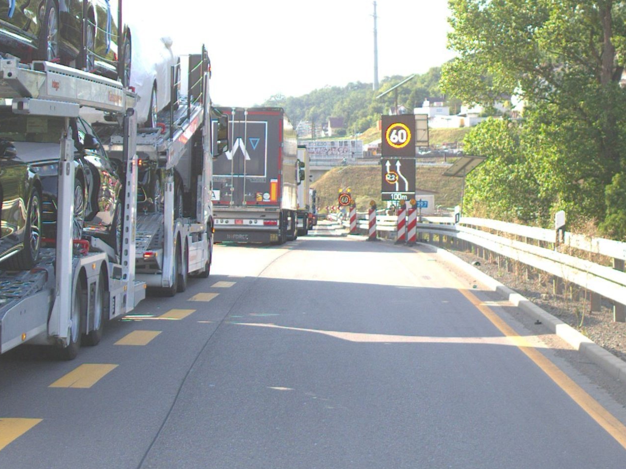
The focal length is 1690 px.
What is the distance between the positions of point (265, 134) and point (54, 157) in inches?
1351

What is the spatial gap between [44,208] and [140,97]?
5191mm

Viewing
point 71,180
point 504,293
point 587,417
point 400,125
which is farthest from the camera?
point 400,125

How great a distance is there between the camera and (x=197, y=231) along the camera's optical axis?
23.6 metres

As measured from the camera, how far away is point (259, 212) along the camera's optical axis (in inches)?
1946

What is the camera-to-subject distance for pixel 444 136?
68539 mm

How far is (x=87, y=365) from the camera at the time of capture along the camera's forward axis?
14204 mm

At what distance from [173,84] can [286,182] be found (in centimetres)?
2605

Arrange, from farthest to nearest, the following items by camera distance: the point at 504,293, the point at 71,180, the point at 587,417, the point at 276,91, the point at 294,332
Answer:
1. the point at 276,91
2. the point at 504,293
3. the point at 294,332
4. the point at 71,180
5. the point at 587,417

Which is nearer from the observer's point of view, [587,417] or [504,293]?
[587,417]

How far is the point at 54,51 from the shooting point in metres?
13.7

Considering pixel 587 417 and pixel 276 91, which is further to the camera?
pixel 276 91

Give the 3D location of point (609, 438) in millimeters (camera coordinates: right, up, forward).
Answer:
(1832, -1249, 10518)

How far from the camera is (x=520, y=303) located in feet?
74.4

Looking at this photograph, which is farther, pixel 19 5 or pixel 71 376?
pixel 71 376

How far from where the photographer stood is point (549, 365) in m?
14.9

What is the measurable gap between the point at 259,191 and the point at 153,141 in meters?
28.0

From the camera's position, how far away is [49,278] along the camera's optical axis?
13.4 metres

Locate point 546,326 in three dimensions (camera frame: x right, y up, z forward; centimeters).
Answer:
(263, -103, 1916)

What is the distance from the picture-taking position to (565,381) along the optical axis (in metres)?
13.5

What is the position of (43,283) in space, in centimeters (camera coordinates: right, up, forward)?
(-211, -38, 1316)

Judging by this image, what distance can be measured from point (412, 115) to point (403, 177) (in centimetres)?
250

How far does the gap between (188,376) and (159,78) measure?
8.85 metres
